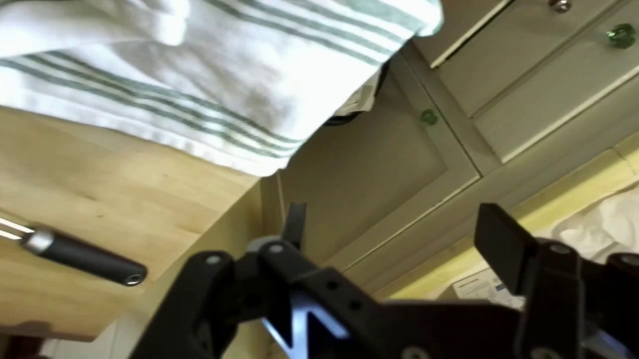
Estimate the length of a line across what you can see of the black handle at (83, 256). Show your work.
True size ≈ 3.3 cm
Opposite edges: (79, 270), (88, 242)
Size in pixels = √((88 - 79)² + (270 - 242)²) = 29 px
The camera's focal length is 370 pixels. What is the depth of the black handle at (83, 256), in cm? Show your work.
Depth = focal length × true size / size in pixels = 370 × 3.3 / 29 = 42.1 cm
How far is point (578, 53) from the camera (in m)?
0.59
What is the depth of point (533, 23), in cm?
66.3
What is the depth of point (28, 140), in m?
0.29
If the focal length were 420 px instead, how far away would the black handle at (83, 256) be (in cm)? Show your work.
Depth = focal length × true size / size in pixels = 420 × 3.3 / 29 = 47.8 cm
